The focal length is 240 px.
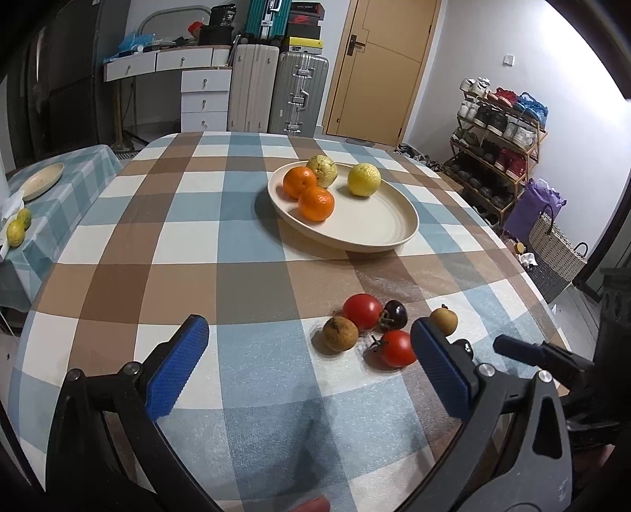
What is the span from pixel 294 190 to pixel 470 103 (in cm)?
178.2

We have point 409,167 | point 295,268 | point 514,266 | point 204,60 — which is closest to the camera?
point 295,268

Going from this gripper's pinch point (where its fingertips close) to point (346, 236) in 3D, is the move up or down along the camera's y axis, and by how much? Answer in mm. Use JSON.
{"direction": "up", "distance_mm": 46}

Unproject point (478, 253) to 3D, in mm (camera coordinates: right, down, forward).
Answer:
(268, 10, 317)

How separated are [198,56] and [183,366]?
1784 millimetres

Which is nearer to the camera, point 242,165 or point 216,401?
point 216,401

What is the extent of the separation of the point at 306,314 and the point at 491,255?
13.16 inches

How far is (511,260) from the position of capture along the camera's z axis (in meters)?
0.330

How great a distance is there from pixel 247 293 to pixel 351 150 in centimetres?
46.0

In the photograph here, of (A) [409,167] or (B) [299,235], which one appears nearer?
(B) [299,235]

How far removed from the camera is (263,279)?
21.0 cm

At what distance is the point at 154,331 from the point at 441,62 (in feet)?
9.364

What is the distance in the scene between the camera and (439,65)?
5.541 ft

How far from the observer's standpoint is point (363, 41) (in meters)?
1.591

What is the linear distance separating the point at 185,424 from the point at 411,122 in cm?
287.7

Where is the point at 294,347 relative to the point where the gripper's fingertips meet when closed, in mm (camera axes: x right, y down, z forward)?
(-10, 39, 36)

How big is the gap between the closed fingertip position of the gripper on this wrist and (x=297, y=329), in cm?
5.7

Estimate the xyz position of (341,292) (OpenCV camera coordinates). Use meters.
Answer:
(0.029, 0.042, 0.215)

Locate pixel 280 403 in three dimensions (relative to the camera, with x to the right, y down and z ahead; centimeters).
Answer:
(-1.9, 10.2, 13.3)

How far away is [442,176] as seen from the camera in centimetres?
150.1

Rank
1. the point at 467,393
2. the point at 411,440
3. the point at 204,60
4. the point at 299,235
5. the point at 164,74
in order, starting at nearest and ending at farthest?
the point at 467,393 < the point at 411,440 < the point at 299,235 < the point at 204,60 < the point at 164,74

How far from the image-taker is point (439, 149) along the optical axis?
1974mm

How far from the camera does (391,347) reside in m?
0.155

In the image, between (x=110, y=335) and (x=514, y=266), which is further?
(x=514, y=266)

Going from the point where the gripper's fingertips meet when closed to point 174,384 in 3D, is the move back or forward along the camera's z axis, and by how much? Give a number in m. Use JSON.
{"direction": "back", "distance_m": 0.061}

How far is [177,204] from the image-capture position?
0.265m

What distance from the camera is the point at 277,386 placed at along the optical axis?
0.465ft
